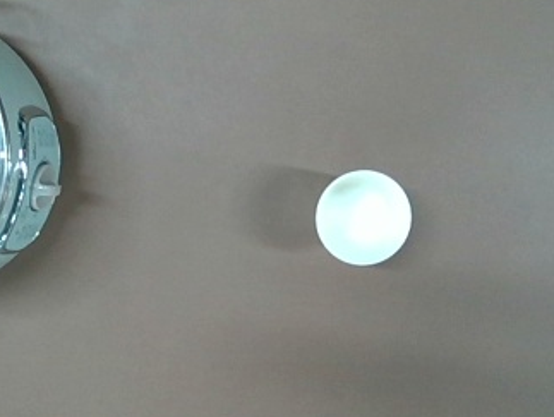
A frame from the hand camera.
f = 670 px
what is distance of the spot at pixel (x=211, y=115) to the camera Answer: ~616 millimetres
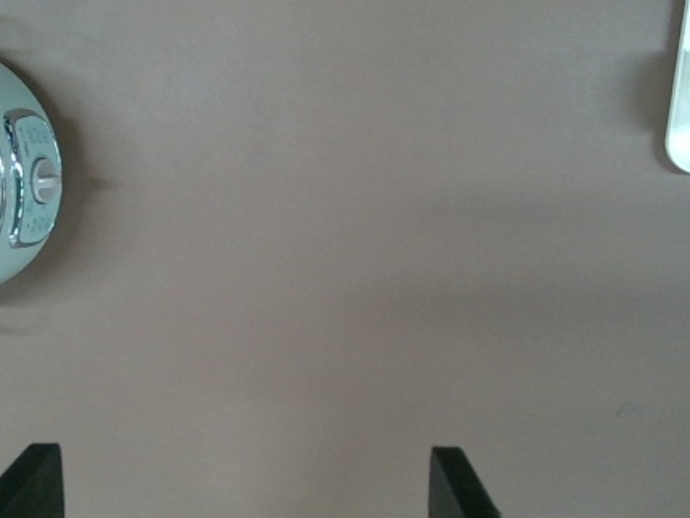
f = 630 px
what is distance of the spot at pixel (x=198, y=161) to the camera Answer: ~612 millimetres
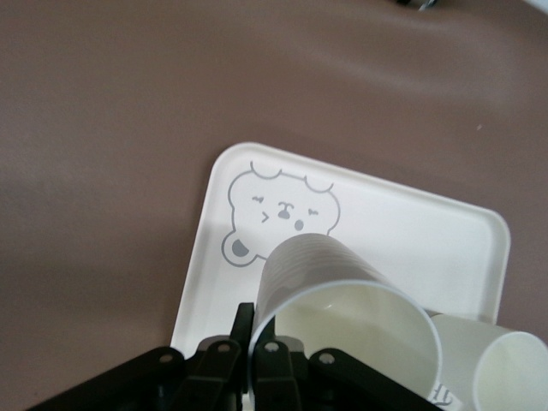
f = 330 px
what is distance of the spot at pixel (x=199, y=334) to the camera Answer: ~265 millimetres
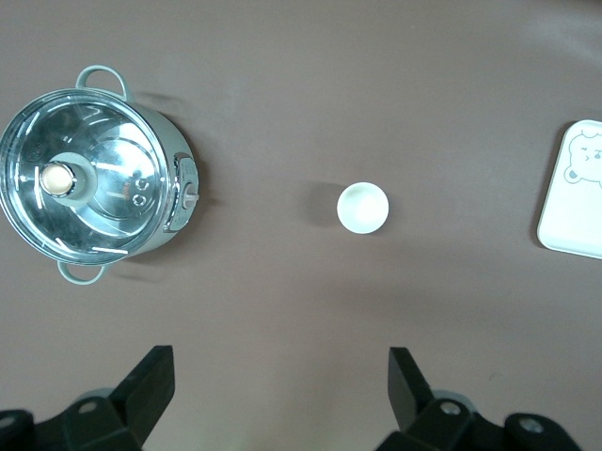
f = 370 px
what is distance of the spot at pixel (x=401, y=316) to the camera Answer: ~652 millimetres
